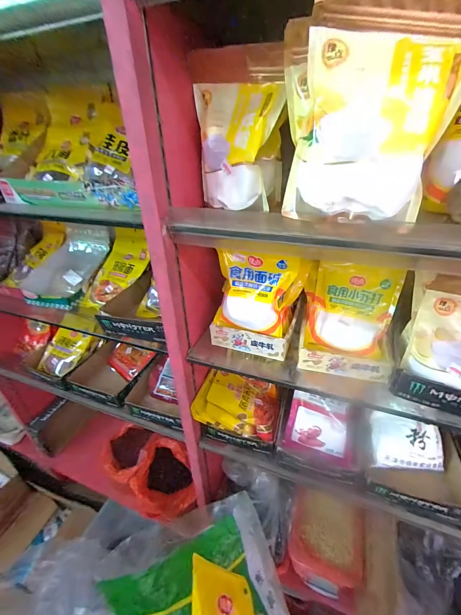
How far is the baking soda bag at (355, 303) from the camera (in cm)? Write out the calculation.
Endpoints: (304, 289), (401, 289)
Actual size ≈ 18.3 cm
Apparent size = 401 − 304 = 97 px
Focal length ≈ 280 px
Depth = focal length × actual size ÷ apparent size = 280 × 18.3 ÷ 97 = 52.8 cm
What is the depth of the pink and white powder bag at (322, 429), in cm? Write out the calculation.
Endpoints: (282, 440), (353, 457)
Actual size ≈ 16.5 cm
Apparent size = √((353 − 282)² + (457 − 440)²) = 73 px
Depth = focal length × actual size ÷ apparent size = 280 × 16.5 ÷ 73 = 63.3 cm
